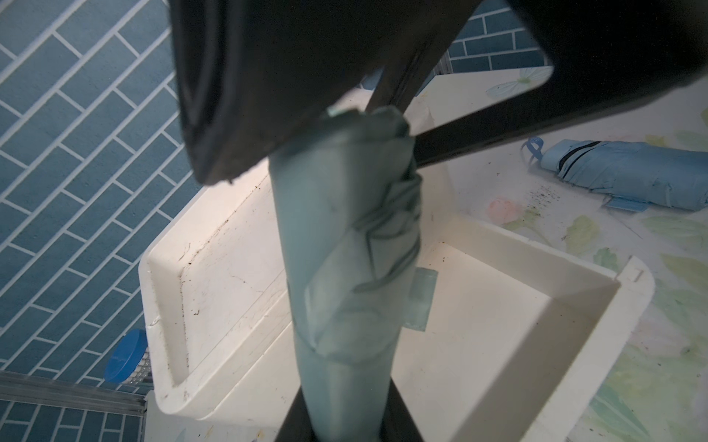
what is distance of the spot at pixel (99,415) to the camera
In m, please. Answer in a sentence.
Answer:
It's about 0.565 meters away.
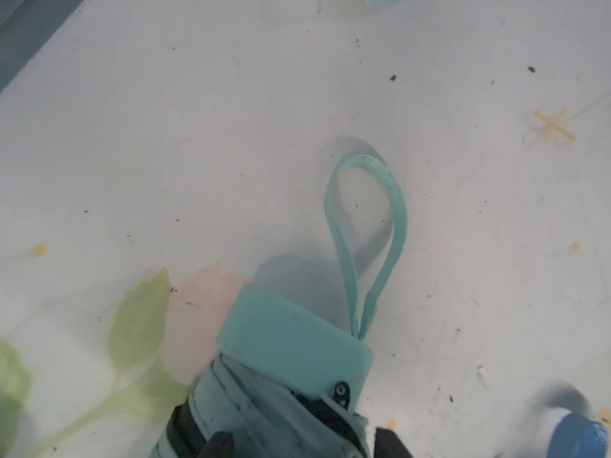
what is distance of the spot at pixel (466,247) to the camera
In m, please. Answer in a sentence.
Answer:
It's about 0.141 meters away.
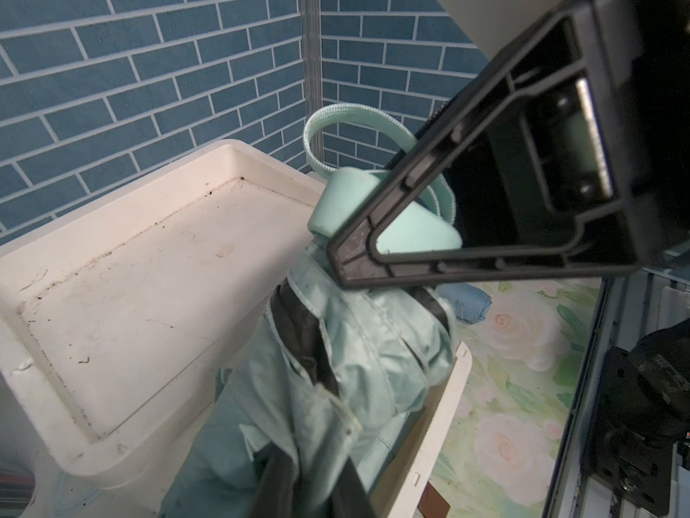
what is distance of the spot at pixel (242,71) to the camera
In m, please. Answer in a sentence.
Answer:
It's about 0.599 meters away.
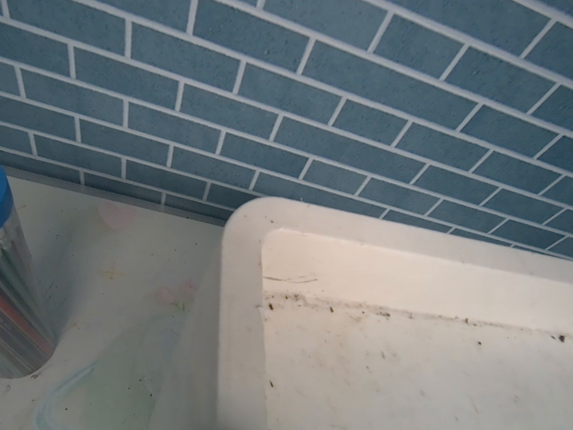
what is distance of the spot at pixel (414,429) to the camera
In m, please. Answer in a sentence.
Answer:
It's about 0.134 meters away.
